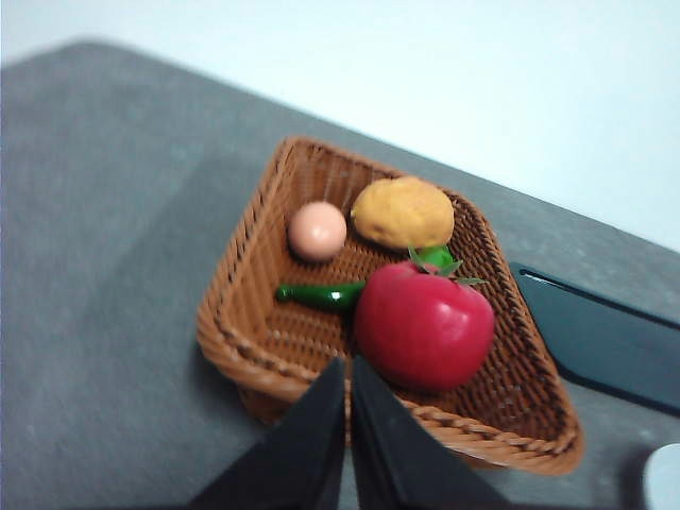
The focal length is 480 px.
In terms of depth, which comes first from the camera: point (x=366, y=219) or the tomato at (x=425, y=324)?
tomato at (x=425, y=324)
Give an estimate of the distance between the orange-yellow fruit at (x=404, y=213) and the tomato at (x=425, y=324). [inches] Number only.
6.0
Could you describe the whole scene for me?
A brown woven basket sits on a dark grey surface, holding several pieces that look like fruit and vegetables. A dark gripper reaches in from the bottom edge, a dark flat panel lies off to the right, and the background is pale.
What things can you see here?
I can see a brown woven basket, a red tomato, a small pinkish round item, a lumpy yellow item, something green and slender, a dark flat panel, part of a white round object and dark gripper fingers.
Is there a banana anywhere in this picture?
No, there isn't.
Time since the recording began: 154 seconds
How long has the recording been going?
The recording has been going for 154 seconds.
